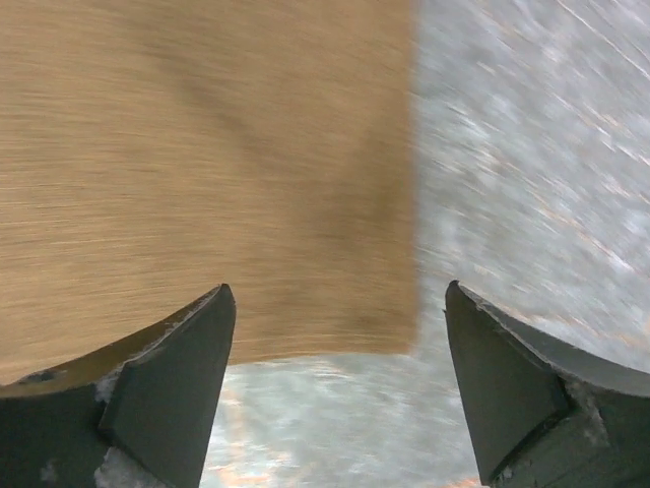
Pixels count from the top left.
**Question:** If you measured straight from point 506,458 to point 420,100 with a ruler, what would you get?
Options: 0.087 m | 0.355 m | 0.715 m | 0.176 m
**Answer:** 0.176 m

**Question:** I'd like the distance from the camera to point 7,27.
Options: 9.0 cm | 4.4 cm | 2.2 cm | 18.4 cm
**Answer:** 18.4 cm

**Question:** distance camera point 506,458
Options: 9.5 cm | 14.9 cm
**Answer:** 9.5 cm

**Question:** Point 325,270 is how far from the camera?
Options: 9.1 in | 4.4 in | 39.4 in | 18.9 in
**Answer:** 9.1 in

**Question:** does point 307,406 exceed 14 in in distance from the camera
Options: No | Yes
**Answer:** No

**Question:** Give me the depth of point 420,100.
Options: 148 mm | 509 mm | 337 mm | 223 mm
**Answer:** 223 mm

